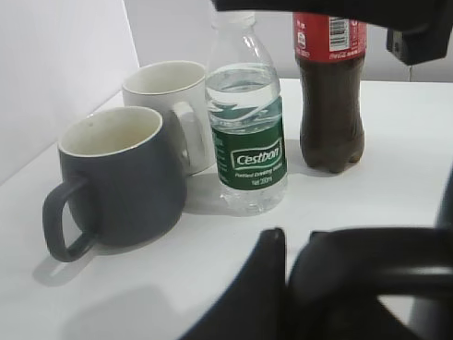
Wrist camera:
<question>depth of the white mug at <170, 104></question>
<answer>About 40.6 cm</answer>
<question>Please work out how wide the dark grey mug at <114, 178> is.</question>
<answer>About 10.0 cm</answer>
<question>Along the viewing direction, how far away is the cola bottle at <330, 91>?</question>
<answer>About 39.3 cm</answer>
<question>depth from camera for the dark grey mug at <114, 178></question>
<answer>About 32.7 cm</answer>
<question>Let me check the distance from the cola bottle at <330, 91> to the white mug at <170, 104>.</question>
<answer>About 14.3 cm</answer>
